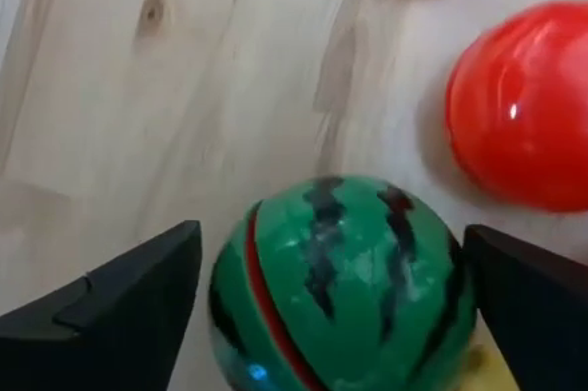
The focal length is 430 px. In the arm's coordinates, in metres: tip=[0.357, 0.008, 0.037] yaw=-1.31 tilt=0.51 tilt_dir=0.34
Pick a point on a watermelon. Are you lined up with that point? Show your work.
Watermelon: at (338, 274)
Where the gripper would land: (335, 241)
Offset right in the image ≈ 0.000 m
Offset up in the image ≈ -0.006 m
Image right, in the arm's axes = (cos(yaw), sin(yaw)) = (cos(-1.31), sin(-1.31)) = (0.258, -0.966)
Image up, in the arm's axes = (-sin(yaw), cos(yaw)) = (0.966, 0.258)
Move = offset right × image right + offset up × image up = 0.000 × (0.258, -0.966) + (-0.006) × (0.966, 0.258) = (-0.006, -0.002) m
New position = tip + move = (0.357, 0.008) + (-0.006, -0.002) = (0.351, 0.006) m
Length of the move = √((-0.006)² + (-0.002)²) = 0.006 m
Lined up (within 0.02 m)? 0.006 < 0.02, so yes
